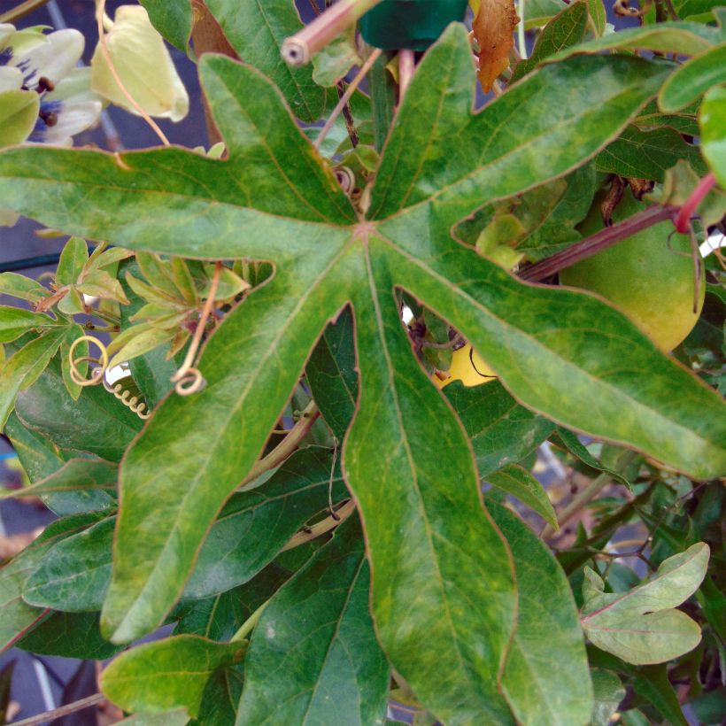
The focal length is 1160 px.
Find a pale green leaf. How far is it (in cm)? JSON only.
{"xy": [166, 674], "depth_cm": 32.2}
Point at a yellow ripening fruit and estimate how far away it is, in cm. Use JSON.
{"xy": [643, 276], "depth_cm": 31.7}
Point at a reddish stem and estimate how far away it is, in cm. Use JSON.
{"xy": [598, 242], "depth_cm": 29.3}
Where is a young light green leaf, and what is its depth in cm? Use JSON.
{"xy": [652, 40], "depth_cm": 26.3}
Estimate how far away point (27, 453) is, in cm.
39.6
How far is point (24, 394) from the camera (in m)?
0.358
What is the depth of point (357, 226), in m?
0.298
